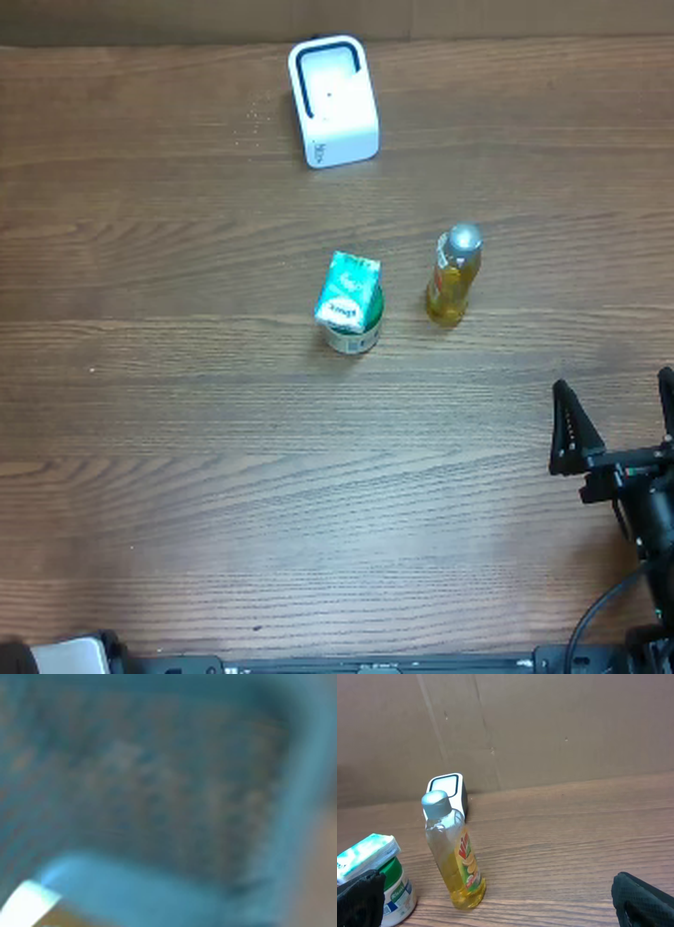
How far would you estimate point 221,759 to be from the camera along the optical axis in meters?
0.385

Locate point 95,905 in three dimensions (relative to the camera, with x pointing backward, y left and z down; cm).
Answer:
(-53.3, 7.1, 10.1)

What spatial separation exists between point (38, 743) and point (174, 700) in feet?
0.460

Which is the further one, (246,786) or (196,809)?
(196,809)

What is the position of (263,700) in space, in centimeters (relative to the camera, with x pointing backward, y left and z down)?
(-32.9, -5.2, -5.6)

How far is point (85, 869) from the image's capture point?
21.90 inches

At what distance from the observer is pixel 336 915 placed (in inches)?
20.81

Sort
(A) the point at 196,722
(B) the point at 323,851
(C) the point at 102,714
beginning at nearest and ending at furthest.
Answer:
(A) the point at 196,722 → (C) the point at 102,714 → (B) the point at 323,851

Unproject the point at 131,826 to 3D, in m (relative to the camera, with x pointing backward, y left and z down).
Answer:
(-0.488, 0.033, 0.022)

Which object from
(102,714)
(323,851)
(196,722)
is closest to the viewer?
(196,722)

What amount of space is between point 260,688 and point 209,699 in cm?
3.6

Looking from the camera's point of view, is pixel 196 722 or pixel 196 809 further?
pixel 196 809

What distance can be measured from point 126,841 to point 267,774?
0.613 feet

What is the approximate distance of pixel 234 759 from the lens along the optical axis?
14.89 inches

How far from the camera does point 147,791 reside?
1.459ft

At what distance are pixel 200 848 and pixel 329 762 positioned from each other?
21.3 cm

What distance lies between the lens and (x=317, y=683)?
30.4 cm

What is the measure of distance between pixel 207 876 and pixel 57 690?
0.212 metres

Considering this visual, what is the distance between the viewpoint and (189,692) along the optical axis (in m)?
0.353

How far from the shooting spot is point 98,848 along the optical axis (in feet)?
1.773

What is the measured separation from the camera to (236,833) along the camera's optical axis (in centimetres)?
43.6

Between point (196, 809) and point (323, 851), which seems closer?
point (196, 809)

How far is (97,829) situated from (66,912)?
8.4cm
